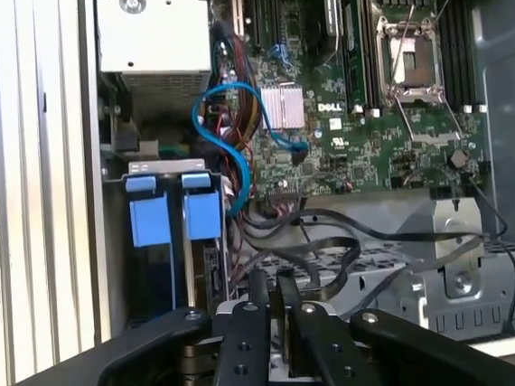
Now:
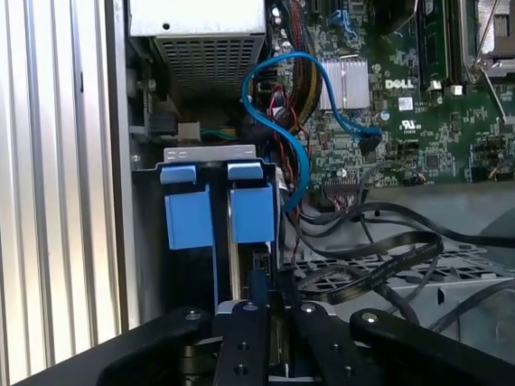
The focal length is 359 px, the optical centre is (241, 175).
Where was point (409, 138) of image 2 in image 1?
[339, 153]
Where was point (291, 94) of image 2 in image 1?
[237, 116]
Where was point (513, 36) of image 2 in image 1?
[418, 70]
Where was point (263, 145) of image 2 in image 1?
[214, 159]
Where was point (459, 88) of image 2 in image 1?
[377, 111]
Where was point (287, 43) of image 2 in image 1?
[233, 72]
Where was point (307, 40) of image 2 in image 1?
[248, 71]
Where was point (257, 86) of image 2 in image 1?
[208, 108]
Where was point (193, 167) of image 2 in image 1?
[153, 178]
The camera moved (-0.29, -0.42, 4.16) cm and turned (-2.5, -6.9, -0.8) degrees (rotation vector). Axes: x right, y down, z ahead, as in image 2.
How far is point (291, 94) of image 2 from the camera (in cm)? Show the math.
Match in image 1: (237, 116)
Lens distortion: small
With the camera's turn undone = (237, 116) rotated by (2.5, 6.9, 0.8) degrees = (281, 100)
Parallax in x = 281 - 291 = -10 px
Pixels from centre = 281 - 241 = 40 px
Depth = (focal length * move right - pixels from centre * move ahead) / parallax = (359 * (-0.29) - 40 * 4.16) / (-10) = (-104.11 - 166.4) / (-10) = -270.51 / (-10) = 27.1 cm
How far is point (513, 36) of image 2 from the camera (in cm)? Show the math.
Match in image 1: (418, 70)
Lens distortion: small
With the camera's turn undone = (418, 70) rotated by (2.5, 6.9, 0.8) degrees = (480, 47)
Parallax in x = 480 - 513 = -33 px
Pixels from centre = 480 - 241 = 239 px
Depth = (focal length * move right - pixels from centre * move ahead) / parallax = (359 * (-0.29) - 239 * 4.16) / (-33) = (-104.11 - 994.24) / (-33) = -1098.35 / (-33) = 33.3 cm
